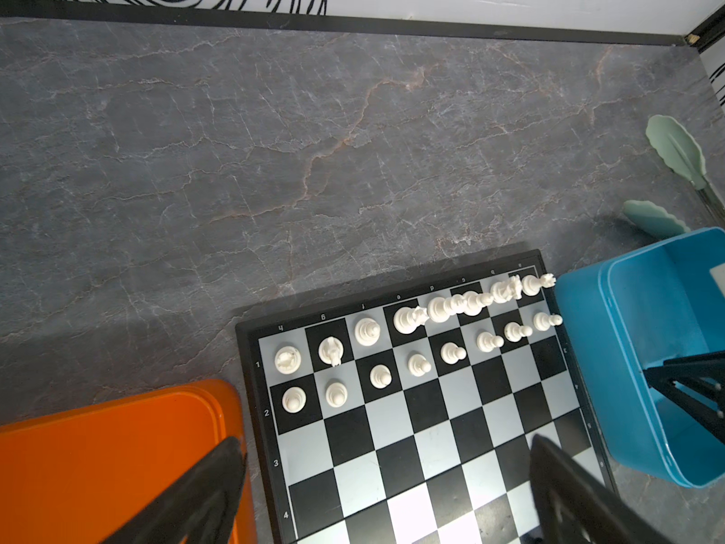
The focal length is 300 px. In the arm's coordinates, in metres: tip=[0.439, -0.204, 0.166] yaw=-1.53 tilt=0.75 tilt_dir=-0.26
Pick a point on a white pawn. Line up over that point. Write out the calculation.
White pawn: at (452, 354)
Going straight down, the gripper lands at: (336, 399)
Gap right in the picture ≈ 0.089 m
Gap up in the picture ≈ 0.028 m
Picture right, in the arm's axes = (cos(yaw), sin(yaw)) = (cos(-1.53), sin(-1.53)) = (0.041, -0.999)
Picture up, in the arm's axes = (-sin(yaw), cos(yaw)) = (0.999, 0.041)
Move = gap right · picture right + gap up · picture up = 0.089 · (0.041, -0.999) + 0.028 · (0.999, 0.041) = (0.032, -0.088) m
New position = tip + move = (0.439, -0.204) + (0.032, -0.088) = (0.471, -0.292) m
Distance to move = √(0.032² + (-0.088)²) = 0.094 m
Already lined up (within 0.02 m)? 0.094 ≥ 0.02, so no
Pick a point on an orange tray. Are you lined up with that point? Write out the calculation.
Orange tray: at (56, 477)
Going straight down, the gripper lands at: (336, 399)
Gap right in the picture ≈ -0.168 m
Gap up in the picture ≈ -0.039 m
Picture right, in the arm's axes = (cos(yaw), sin(yaw)) = (cos(-1.53), sin(-1.53)) = (0.041, -0.999)
Picture up, in the arm's axes = (-sin(yaw), cos(yaw)) = (0.999, 0.041)
Move = gap right · picture right + gap up · picture up = -0.168 · (0.041, -0.999) + (-0.039) · (0.999, 0.041) = (-0.046, 0.166) m
New position = tip + move = (0.439, -0.204) + (-0.046, 0.166) = (0.393, -0.038) m
Distance to move = √((-0.046)² + 0.166²) = 0.172 m
Lined up (within 0.02 m)? 0.172 ≥ 0.02, so no
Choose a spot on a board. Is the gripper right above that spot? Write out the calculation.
Board: at (407, 465)
Going straight down, the gripper lands at: (336, 399)
Gap right in the picture ≈ 0.055 m
Gap up in the picture ≈ -0.047 m
Picture right, in the arm's axes = (cos(yaw), sin(yaw)) = (cos(-1.53), sin(-1.53)) = (0.041, -0.999)
Picture up, in the arm's axes = (-sin(yaw), cos(yaw)) = (0.999, 0.041)
Move = gap right · picture right + gap up · picture up = 0.055 · (0.041, -0.999) + (-0.047) · (0.999, 0.041) = (-0.045, -0.057) m
New position = tip + move = (0.439, -0.204) + (-0.045, -0.057) = (0.394, -0.261) m
Distance to move = √((-0.045)² + (-0.057)²) = 0.073 m
Lined up (within 0.02 m)? 0.073 ≥ 0.02, so no
